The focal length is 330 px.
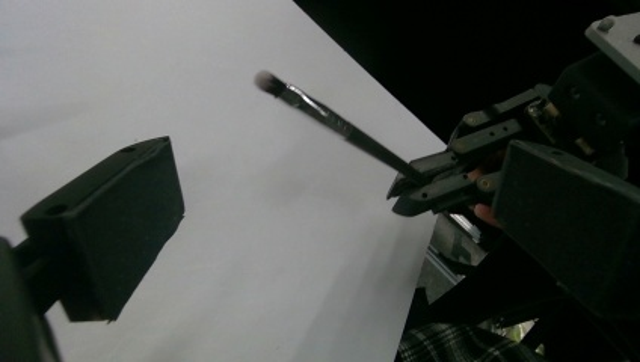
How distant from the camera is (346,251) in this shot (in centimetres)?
28.3

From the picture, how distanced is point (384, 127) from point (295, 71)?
14.4 centimetres

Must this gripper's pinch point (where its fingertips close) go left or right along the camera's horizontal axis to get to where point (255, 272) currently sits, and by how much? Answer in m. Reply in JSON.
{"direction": "left", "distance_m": 0.049}

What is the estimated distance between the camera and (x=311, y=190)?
0.988 ft

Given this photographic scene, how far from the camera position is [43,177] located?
7.28 inches

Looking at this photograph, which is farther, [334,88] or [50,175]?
[334,88]

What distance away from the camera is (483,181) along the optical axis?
0.180m

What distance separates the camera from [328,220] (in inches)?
11.48

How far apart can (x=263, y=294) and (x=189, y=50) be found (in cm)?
24.6

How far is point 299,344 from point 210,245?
0.087 m

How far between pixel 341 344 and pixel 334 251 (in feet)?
0.239

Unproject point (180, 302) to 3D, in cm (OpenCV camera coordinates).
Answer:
(-8.0, 6.9, 18.7)

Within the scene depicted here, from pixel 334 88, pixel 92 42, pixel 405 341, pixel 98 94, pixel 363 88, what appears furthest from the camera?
pixel 363 88

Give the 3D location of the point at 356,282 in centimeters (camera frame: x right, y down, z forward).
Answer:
(3.0, 8.3, 26.9)

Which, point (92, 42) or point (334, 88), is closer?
point (92, 42)

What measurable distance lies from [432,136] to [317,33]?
0.804ft

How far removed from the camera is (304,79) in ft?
1.352

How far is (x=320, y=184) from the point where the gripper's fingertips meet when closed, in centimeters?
20.7

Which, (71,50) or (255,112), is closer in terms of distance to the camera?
(71,50)

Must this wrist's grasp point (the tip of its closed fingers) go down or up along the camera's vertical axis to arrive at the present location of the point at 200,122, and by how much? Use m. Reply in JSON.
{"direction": "up", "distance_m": 0.045}

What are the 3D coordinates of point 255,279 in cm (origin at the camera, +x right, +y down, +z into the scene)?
(-4.3, 6.6, 22.0)

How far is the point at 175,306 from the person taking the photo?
0.605ft

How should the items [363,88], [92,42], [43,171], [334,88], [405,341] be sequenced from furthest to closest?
[363,88] → [334,88] → [405,341] → [92,42] → [43,171]

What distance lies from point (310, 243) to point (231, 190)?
0.245 feet

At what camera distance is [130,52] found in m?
0.277

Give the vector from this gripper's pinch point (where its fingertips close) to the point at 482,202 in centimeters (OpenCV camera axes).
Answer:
(8.8, 1.7, 7.8)

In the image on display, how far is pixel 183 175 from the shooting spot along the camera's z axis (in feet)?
0.774
